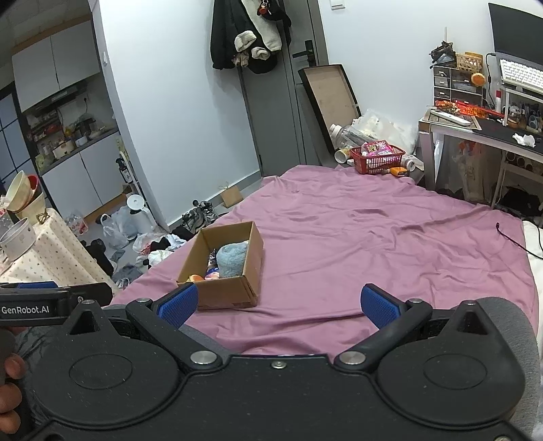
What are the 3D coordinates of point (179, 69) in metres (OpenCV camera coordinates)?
(-0.649, -1.008, 1.339)

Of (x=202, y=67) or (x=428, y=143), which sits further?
(x=202, y=67)

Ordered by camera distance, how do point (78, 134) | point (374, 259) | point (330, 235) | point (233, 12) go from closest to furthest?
point (374, 259), point (330, 235), point (233, 12), point (78, 134)

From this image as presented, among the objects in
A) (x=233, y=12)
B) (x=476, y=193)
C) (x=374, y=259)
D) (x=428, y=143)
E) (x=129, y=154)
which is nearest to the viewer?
(x=374, y=259)

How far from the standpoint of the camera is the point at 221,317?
515 millimetres

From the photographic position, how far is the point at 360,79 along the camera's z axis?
3.754 ft

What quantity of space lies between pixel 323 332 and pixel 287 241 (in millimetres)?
302

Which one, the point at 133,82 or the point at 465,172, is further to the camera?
the point at 133,82

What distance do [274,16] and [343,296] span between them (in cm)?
144.2

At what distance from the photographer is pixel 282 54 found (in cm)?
135.1

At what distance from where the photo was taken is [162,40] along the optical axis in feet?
3.82

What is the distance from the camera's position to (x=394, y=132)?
42.26 inches

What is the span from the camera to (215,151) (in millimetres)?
1772

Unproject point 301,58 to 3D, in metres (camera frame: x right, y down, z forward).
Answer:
(0.140, -0.997, 1.287)

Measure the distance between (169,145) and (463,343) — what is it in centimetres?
172.4

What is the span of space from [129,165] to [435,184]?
187.7cm

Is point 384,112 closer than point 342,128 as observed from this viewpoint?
No

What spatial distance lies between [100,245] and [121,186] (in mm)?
958

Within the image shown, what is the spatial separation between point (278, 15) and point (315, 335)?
1.51 meters

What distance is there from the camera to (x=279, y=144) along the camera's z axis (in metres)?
1.85

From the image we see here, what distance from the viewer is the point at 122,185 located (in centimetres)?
234.8

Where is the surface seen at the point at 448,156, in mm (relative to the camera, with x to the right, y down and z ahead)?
(822, -325, 995)

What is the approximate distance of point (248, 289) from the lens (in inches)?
19.54
